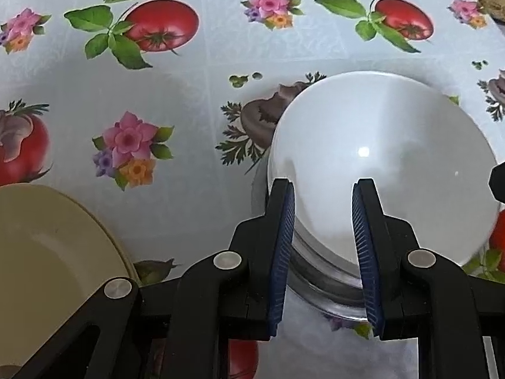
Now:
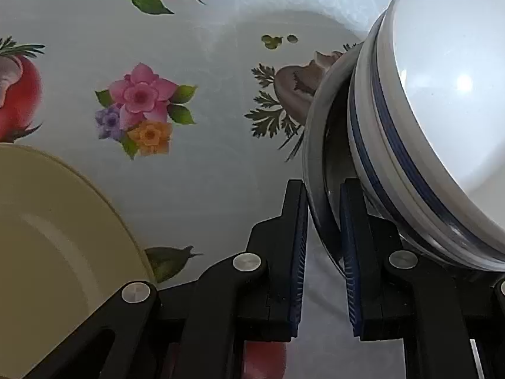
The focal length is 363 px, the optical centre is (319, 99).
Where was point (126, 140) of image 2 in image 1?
[118, 176]
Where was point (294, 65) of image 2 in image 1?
[259, 99]
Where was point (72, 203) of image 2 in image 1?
[72, 225]
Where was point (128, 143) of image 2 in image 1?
[120, 178]
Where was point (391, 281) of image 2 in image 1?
on the gripper
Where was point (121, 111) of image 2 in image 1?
[113, 153]
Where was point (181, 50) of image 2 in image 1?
[160, 98]
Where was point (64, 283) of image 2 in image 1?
[68, 288]
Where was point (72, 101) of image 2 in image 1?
[74, 148]
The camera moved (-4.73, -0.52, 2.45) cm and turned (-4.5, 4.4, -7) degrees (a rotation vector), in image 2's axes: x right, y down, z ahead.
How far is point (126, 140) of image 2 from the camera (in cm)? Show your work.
Match in image 1: (118, 176)
Lens distortion: too large to triangulate
Estimated depth ~ 17.2 cm
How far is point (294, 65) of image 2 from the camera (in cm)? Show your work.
Match in image 1: (259, 99)
Lens distortion: small
Corrected for the turn = (259, 99) rotated by (4.5, -4.4, 7) degrees = (232, 61)
Shift in x = 232 - 294 = -62 px
Pixels from centre = 232 - 319 = -87 px
Depth = (focal length * move right - pixels from centre * move ahead) / shift = (363 * (-4.73) - (-87) * 2.45) / (-62) = (-1716.99 - (-213.15)) / (-62) = -1503.84 / (-62) = 24.3 cm
